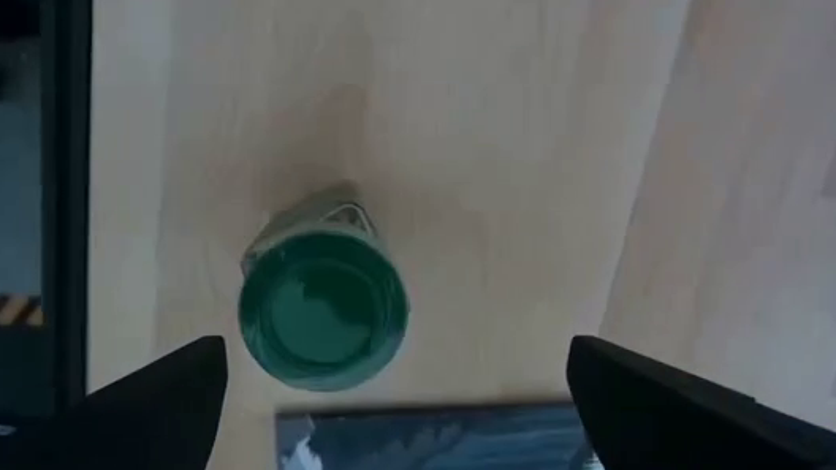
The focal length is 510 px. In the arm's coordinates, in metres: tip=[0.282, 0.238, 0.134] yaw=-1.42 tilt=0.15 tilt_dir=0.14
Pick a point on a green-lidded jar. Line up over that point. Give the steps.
Green-lidded jar: pixel (322, 307)
Where the gripper would land: (392, 327)
Error right in the picture ≈ -0.017 m
Error up in the picture ≈ 0.006 m
Picture right, in the arm's axes = (cos(yaw), sin(yaw)) = (cos(-1.42), sin(-1.42)) = (0.150, -0.989)
Picture up, in the arm's axes = (-sin(yaw), cos(yaw)) = (0.989, 0.150)
Move = error right * picture right + error up * picture up = -0.017 * (0.150, -0.989) + 0.006 * (0.989, 0.150) = (0.003, 0.018) m
New position = tip + move = (0.282, 0.238) + (0.003, 0.018) = (0.285, 0.256) m
Distance to move = sqrt(0.003^2 + 0.018^2) = 0.018 m
Lined up before moving (within 0.02 m)? 0.018 < 0.02, so yes
